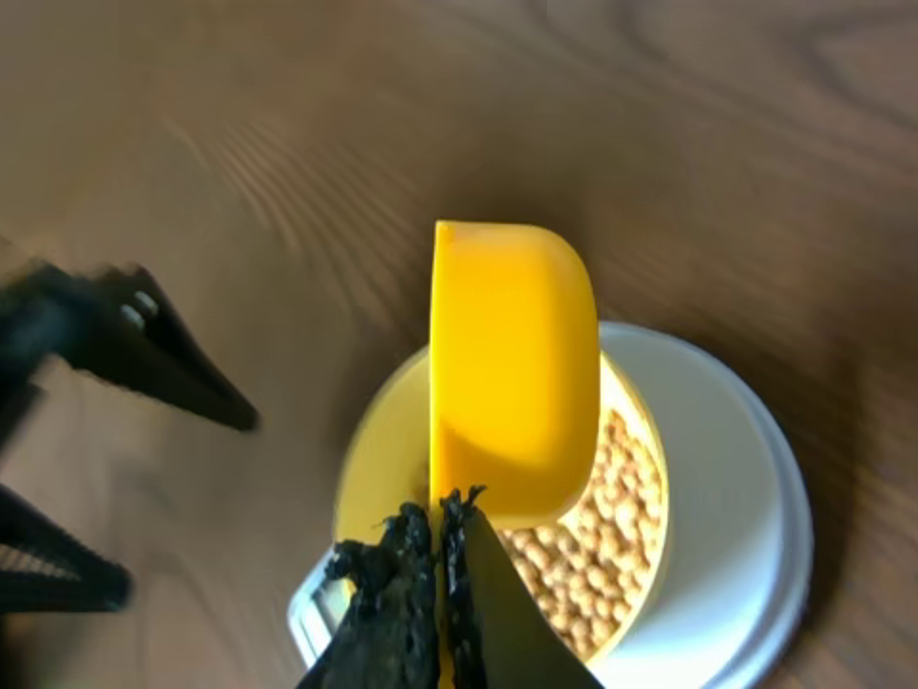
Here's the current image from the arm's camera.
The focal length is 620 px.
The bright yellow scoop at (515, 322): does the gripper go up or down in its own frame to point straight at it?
Up.
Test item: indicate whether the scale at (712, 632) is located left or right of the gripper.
Right.
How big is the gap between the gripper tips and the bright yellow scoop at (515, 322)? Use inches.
1.9 in.
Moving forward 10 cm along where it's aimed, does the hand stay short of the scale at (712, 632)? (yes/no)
No.
